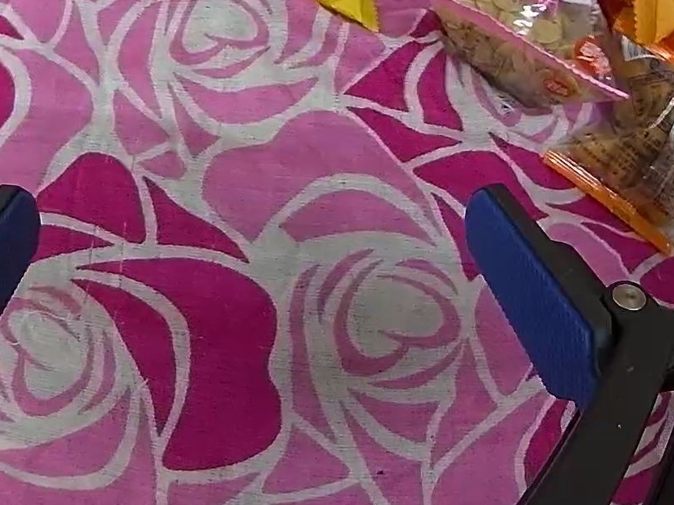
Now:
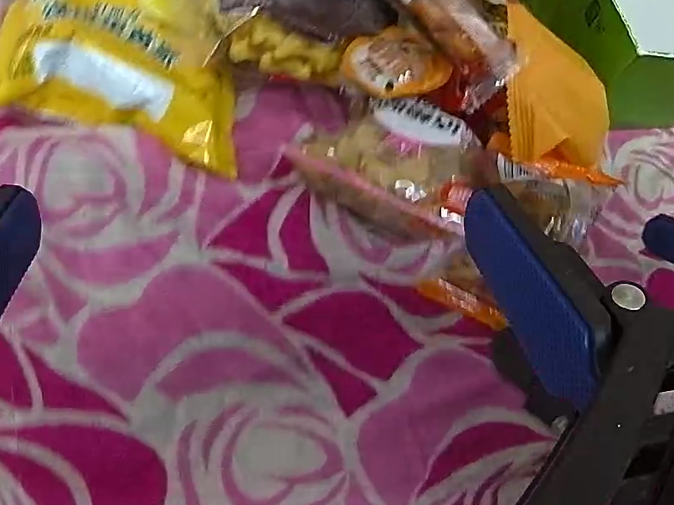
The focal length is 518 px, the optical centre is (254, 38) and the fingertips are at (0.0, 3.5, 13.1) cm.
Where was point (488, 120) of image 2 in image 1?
out of view
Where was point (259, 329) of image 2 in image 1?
[391, 177]
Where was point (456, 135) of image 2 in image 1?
out of view
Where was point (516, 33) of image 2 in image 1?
out of view
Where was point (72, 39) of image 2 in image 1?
out of view
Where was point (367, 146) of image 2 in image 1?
[504, 3]
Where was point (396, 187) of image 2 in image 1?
[535, 37]
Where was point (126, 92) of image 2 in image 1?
out of view
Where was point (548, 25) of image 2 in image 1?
out of view
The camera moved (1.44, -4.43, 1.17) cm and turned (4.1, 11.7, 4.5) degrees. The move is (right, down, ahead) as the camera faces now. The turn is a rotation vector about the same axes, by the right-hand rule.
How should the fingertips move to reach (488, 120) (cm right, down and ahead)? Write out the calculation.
Same point in image 1: out of view, so can't triangulate
Depth: about 19.3 cm
Right of the camera: about 9.5 cm
Down from the camera: about 3.3 cm
From the fingertips = (right, down, depth) - fingertips = (9.5, 3.3, 19.3) - (0.0, 3.5, 13.1) = (9.5, -0.2, 6.2) cm
If I closed now, would that point be between the fingertips? no
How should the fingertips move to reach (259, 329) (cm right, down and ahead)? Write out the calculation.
Same point in image 1: (391, 177)
Lens distortion: too large to triangulate
Depth: about 16.2 cm
Right of the camera: about 0.2 cm
Down from the camera: about 10.3 cm
From the fingertips = (right, down, depth) - fingertips = (0.2, 10.3, 16.2) - (0.0, 3.5, 13.1) = (0.2, 6.8, 3.1) cm
If I closed now, would that point be between the fingertips? no
